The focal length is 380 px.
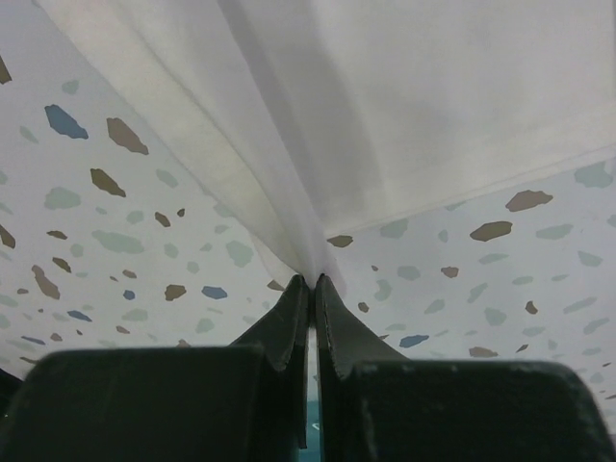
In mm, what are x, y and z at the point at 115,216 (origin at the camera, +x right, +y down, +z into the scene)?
(-106, -11, 200)

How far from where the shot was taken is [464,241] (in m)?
0.20

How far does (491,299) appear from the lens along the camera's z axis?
0.23 m

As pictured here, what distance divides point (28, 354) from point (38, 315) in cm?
6.2

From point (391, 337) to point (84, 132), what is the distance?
0.22m

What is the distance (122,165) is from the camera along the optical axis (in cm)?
17.9

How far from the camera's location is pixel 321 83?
151mm

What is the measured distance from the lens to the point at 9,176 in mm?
186

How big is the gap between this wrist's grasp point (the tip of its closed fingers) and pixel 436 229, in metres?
0.08

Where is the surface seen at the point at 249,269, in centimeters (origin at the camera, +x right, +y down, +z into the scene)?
(-3.9, 1.9, 22.3)

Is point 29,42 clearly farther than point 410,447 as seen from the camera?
Yes

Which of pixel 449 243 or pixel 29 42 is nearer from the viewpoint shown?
pixel 29 42

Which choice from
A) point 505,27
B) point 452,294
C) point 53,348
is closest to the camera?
point 505,27

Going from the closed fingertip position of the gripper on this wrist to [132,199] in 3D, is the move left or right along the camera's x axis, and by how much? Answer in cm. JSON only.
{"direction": "left", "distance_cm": 9.3}

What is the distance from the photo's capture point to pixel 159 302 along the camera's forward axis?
0.810 feet

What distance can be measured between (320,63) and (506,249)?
0.458 feet

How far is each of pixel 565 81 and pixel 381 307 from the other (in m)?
0.15

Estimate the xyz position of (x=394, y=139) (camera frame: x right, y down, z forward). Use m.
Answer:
(0.034, -0.043, 0.166)

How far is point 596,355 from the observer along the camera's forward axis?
0.27 meters

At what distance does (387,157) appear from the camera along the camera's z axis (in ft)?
0.56

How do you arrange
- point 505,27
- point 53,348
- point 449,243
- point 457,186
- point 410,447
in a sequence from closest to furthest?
point 410,447
point 505,27
point 457,186
point 449,243
point 53,348

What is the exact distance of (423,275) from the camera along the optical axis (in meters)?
0.22

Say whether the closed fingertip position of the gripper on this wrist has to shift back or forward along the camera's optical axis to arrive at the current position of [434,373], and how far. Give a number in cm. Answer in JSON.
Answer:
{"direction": "back", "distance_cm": 11.7}

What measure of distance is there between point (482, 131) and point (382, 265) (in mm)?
89

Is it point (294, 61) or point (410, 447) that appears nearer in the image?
point (410, 447)

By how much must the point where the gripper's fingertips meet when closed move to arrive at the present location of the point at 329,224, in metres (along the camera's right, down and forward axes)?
(0.009, -0.024, 0.049)

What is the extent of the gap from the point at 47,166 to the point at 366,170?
15.4cm
